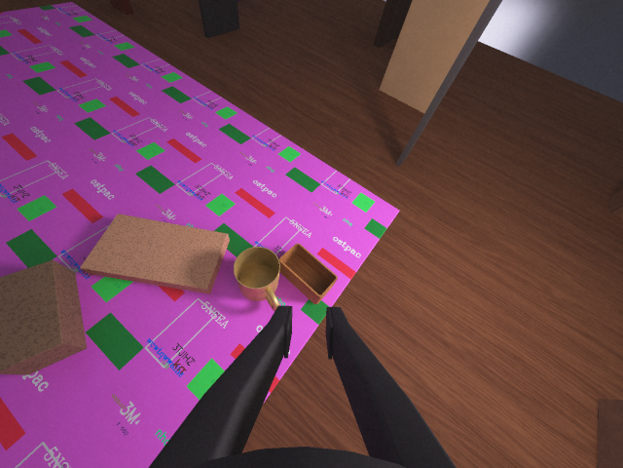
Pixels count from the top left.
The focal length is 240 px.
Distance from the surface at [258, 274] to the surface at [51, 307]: 28.2 centimeters
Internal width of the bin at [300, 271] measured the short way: 4.5 centimeters
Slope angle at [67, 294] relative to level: 90 deg
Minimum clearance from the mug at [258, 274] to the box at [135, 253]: 4.0 centimeters
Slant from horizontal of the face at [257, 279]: 0 deg
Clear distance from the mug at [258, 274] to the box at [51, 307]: 22.3 centimeters
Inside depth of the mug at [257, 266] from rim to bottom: 6.5 centimeters
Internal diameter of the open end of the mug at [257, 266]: 6.9 centimeters
